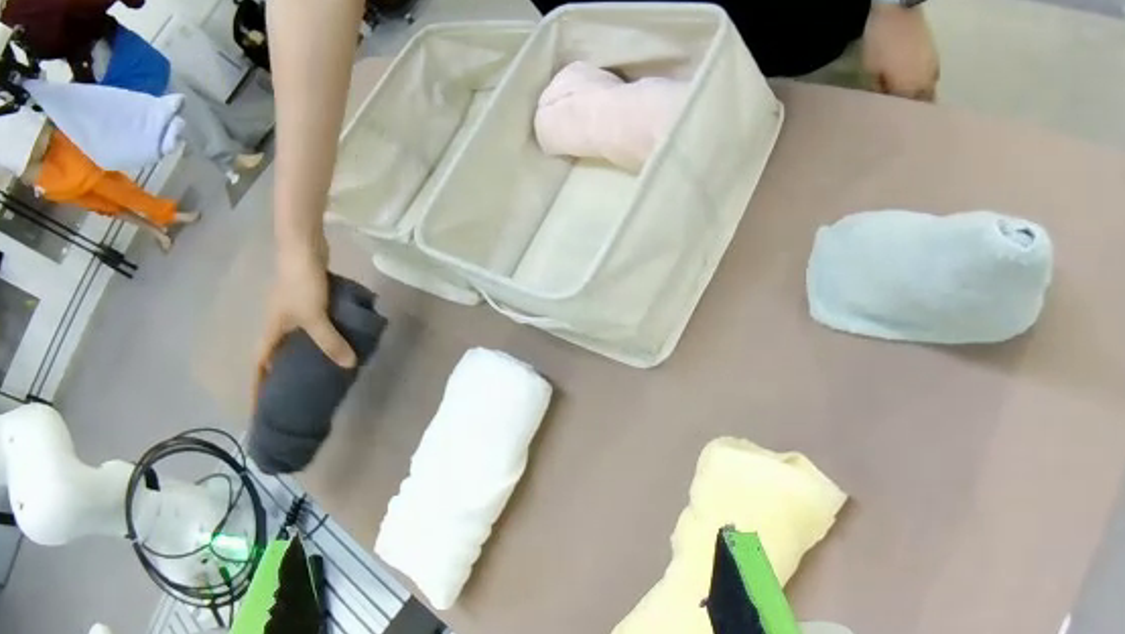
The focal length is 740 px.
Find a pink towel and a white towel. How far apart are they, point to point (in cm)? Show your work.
Pink towel: at (591, 114), depth ≈ 66.5 cm
White towel: at (470, 460), depth ≈ 60.9 cm
Offset in the image plane ≈ 32.7 cm
Depth offset = 66.5 - 60.9 = 5.6 cm
Total distance = √(offset in the image plane² + depth offset²) = √(32.7² + 5.6²) = 33.2 cm
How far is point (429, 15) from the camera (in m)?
2.967
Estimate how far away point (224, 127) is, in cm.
318.8
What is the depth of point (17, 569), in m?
3.490
